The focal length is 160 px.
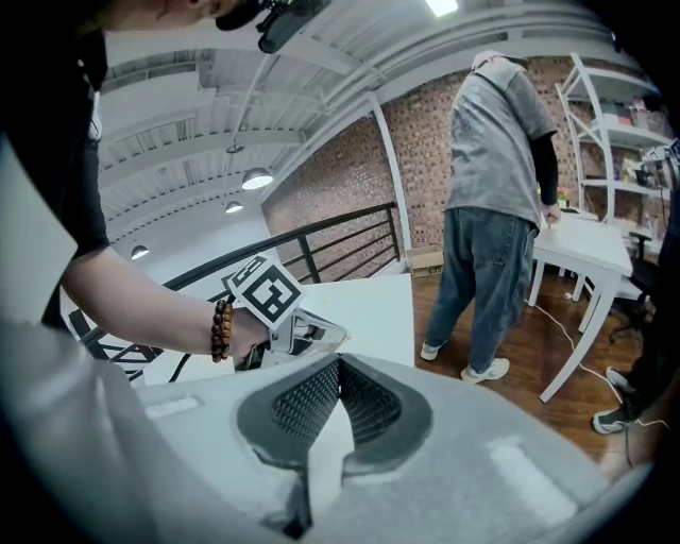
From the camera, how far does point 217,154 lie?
2.262m

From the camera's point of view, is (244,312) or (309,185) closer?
(244,312)

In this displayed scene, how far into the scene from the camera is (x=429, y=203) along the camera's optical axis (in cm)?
185.4

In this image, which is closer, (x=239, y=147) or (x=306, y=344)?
(x=306, y=344)

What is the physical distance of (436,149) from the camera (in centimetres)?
147.5

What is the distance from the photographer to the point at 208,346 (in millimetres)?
156

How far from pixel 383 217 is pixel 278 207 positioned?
3.700m

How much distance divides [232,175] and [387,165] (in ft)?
13.056

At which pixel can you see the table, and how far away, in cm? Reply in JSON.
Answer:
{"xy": [372, 302], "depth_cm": 38.6}

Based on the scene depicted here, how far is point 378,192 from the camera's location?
2302mm

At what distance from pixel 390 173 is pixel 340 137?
115.3 centimetres

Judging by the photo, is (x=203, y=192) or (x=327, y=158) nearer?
(x=327, y=158)

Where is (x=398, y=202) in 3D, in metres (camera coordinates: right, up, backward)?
(0.779, 0.989, -2.011)

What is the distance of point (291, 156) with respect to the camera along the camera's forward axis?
3107 millimetres

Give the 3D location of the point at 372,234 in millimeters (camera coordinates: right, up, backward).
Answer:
(540, 716, -2742)

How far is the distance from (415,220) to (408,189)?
0.441 metres

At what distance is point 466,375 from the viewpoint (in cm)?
72.1

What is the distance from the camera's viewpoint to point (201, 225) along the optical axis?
13.675 feet
